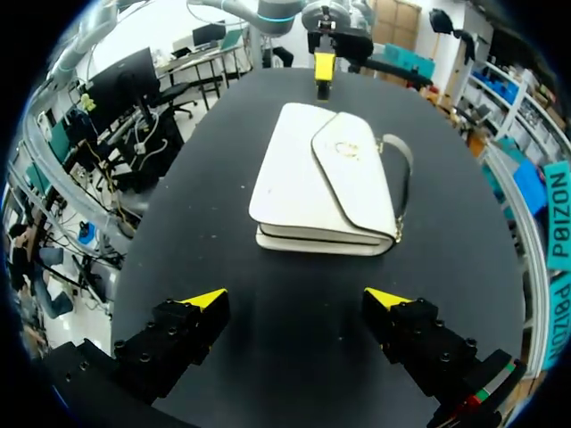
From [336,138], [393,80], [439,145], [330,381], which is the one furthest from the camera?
[393,80]

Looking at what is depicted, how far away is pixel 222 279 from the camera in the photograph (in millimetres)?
173

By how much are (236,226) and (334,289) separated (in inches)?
4.84

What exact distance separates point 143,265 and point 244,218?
0.146 meters

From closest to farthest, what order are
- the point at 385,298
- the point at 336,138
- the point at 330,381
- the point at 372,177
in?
the point at 385,298, the point at 330,381, the point at 372,177, the point at 336,138

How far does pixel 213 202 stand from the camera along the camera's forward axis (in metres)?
0.219

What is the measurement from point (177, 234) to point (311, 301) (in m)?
0.171

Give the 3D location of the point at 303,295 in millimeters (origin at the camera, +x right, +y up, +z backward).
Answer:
(8, -69, -168)

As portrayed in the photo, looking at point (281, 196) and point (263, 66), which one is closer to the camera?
point (281, 196)

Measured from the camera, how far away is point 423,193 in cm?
23.6

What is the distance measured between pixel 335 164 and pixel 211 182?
6.53 inches

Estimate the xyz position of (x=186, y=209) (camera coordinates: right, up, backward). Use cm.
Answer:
(-14.1, 1.6, -21.4)

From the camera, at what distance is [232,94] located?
40.0 centimetres

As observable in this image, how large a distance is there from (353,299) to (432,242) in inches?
5.22

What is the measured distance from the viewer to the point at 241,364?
131mm

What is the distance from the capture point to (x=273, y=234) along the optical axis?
0.533 ft

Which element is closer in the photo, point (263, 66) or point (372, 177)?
point (372, 177)

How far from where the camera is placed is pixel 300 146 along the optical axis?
18.7 centimetres

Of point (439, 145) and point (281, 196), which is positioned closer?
point (281, 196)

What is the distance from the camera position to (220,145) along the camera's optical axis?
0.912 feet

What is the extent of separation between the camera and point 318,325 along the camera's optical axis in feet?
0.504

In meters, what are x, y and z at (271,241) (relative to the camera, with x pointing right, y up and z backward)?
(-0.022, -0.017, -0.169)

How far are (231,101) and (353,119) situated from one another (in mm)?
317
